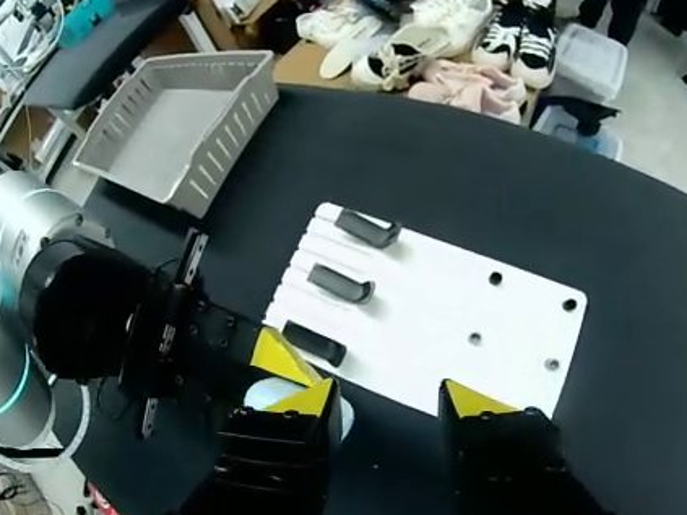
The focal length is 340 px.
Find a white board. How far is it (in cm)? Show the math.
Pixel: (436, 324)
Endpoints: (396, 400), (452, 246)
Size in pixels = sqrt((452 - 396)^2 + (400 - 246)^2) = 164 px
True size ≈ 15.8 cm
Depth = focal length * true size / size in pixels = 340 * 15.8 / 164 = 32.8 cm
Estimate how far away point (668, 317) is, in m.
0.288
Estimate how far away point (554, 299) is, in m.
0.307
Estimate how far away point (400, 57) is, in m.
0.675
